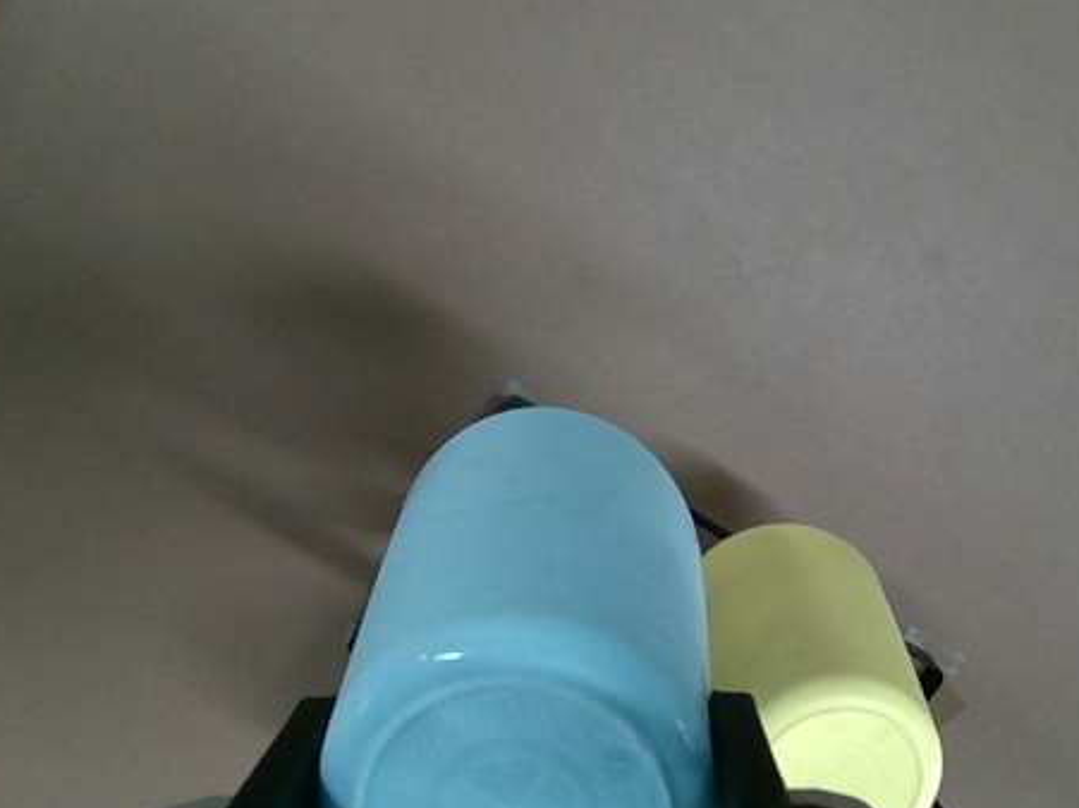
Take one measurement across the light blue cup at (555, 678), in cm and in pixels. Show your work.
Actual size ≈ 5.3 cm
Edge pixels: (345, 678), (706, 678)
Size in pixels = 706 - 345 = 361 px
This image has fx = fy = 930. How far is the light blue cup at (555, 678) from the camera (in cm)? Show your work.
Depth = focal length * actual size / size in pixels = 930 * 5.3 / 361 = 13.7 cm
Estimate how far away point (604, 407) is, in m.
0.38
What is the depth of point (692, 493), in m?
0.39
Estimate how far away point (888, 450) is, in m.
0.39
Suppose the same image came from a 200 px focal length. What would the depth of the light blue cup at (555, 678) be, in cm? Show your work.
Depth = focal length * actual size / size in pixels = 200 * 5.3 / 361 = 2.9 cm
